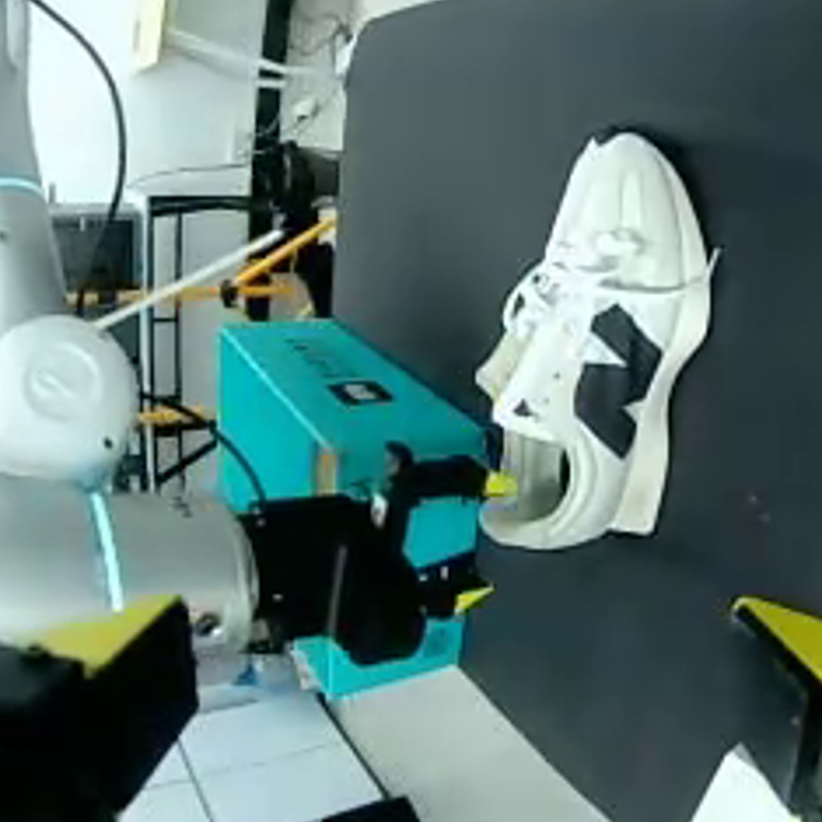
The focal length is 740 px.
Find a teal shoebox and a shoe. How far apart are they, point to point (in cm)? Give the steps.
Teal shoebox: at (313, 404), depth ≈ 70.5 cm
Shoe: at (610, 316), depth ≈ 47.2 cm
Offset in the image plane ≈ 24.7 cm
Depth offset = 70.5 − 47.2 = 23.3 cm
Total distance = √(offset in the image plane² + depth offset²) = √(24.7² + 23.3²) = 34.0 cm
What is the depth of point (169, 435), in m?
3.31
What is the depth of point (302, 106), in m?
3.13
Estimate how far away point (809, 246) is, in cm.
39.2
